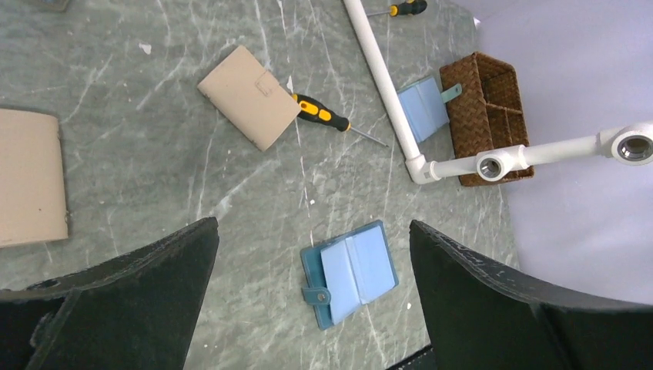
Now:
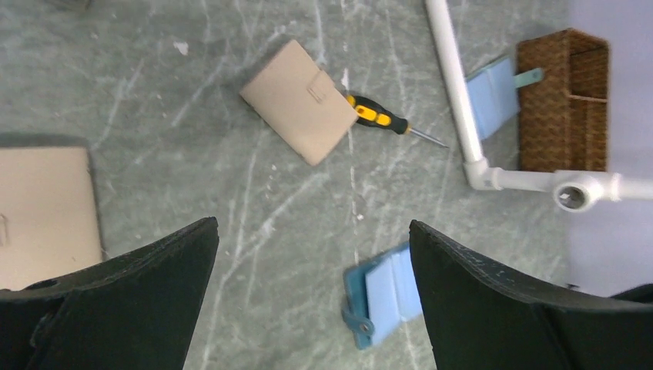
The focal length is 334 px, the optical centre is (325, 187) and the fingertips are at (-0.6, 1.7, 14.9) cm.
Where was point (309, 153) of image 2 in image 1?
[260, 140]
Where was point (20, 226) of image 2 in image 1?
out of view
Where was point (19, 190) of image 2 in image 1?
out of view
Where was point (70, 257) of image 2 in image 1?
[36, 208]
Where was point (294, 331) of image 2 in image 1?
[254, 306]
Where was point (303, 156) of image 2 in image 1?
[255, 142]
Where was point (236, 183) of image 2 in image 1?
[195, 162]
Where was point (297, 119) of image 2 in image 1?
[248, 111]
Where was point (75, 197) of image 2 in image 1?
[44, 157]
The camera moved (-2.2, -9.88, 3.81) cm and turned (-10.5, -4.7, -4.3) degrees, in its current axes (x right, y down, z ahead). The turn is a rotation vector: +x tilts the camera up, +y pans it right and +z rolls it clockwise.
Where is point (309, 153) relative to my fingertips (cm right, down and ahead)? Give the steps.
Same point in image 1: (260, 140)
Lens distortion: small
With the camera's turn undone = (260, 140) rotated by (10.5, 4.7, 4.3) degrees = (292, 72)
Parallax in y = 72 - 153 = -81 px
Pixels from centre = 72 - 187 = -115 px
Depth = (focal length * move down - pixels from centre * move ahead) / parallax = (334 * (-9.88) - (-115) * 3.81) / (-81) = (-3299.92 - (-438.15)) / (-81) = -2861.77 / (-81) = 35.3 cm
Right of the camera = (x - centre x) * depth / focal length = (309 - 325) * 35.3 / 334 = -1.7 cm
Down from the camera = (y - centre y) * depth / focal length = (153 - 187) * 35.3 / 334 = -3.6 cm
Offset = (right, down, depth) - fingertips = (-1.7, -3.6, 35.3) - (-0.6, 1.7, 14.9) = (-1.1, -5.3, 20.4) cm
Between the fingers? no
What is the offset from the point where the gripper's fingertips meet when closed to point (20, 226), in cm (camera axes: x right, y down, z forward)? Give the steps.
Same point in image 1: out of view, so can't triangulate
Depth ≈ 21.8 cm
Right of the camera ≈ -20.2 cm
Down from the camera ≈ 2.6 cm
Offset = (right, down, depth) - fingertips = (-20.2, 2.6, 21.8) - (-0.6, 1.7, 14.9) = (-19.6, 0.9, 6.9) cm
Between the fingers? no
